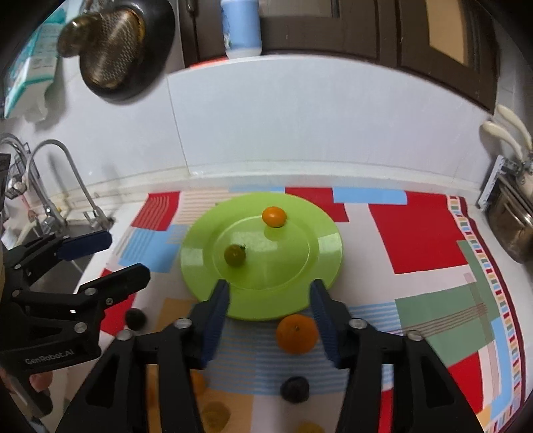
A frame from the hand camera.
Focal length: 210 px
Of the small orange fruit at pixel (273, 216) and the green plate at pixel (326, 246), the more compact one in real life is the small orange fruit.
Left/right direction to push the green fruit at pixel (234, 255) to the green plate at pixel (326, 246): right.
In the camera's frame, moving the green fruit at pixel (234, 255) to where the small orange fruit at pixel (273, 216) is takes 5 centimeters right, 5 centimeters up and 4 centimeters forward.
